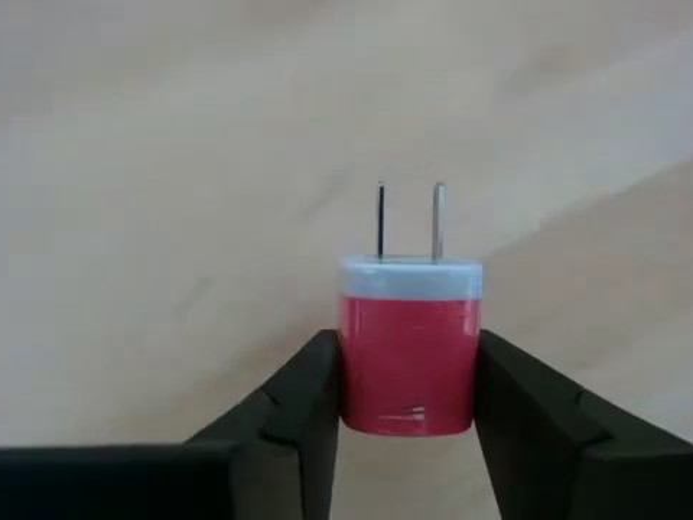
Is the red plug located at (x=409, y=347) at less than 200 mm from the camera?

yes

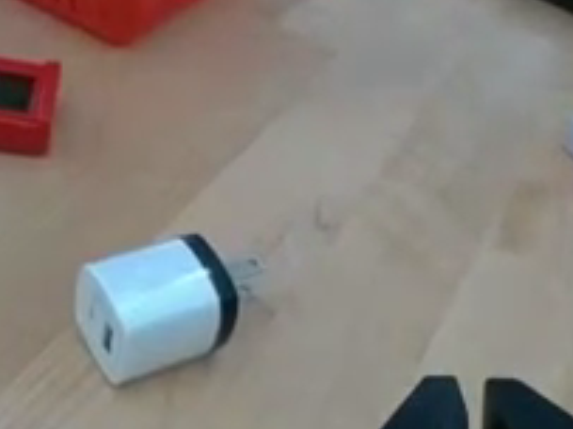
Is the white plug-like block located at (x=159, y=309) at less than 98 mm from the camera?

no

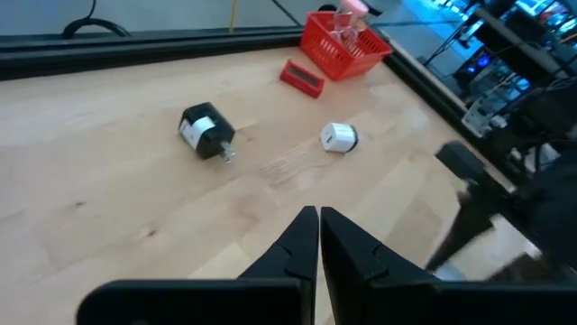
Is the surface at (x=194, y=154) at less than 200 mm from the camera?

no

